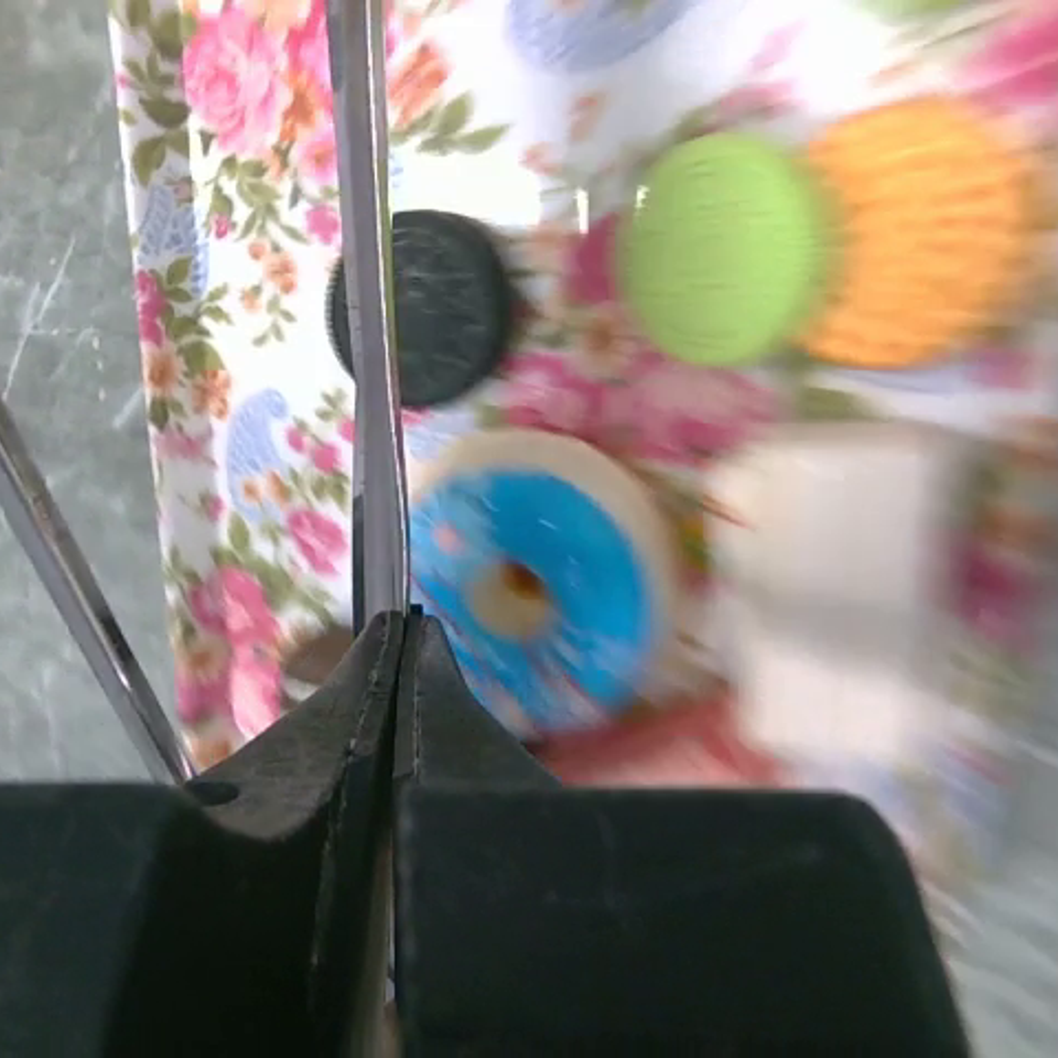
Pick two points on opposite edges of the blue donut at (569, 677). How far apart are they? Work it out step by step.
Actual size ≈ 6.2 cm
Edge pixels: (466, 474), (612, 716)
Size in pixels = √((612 - 466)² + (716 - 474)²) = 283 px
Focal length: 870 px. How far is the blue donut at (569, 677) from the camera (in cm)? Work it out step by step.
Distance from the camera = focal length · actual size / size in pixels = 870 · 6.2 / 283 = 19.1 cm
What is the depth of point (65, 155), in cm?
25.1
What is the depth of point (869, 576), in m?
0.162
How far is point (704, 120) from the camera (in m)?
0.176
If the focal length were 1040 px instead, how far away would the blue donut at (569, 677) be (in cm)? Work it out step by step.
Distance from the camera = focal length · actual size / size in pixels = 1040 · 6.2 / 283 = 22.8 cm
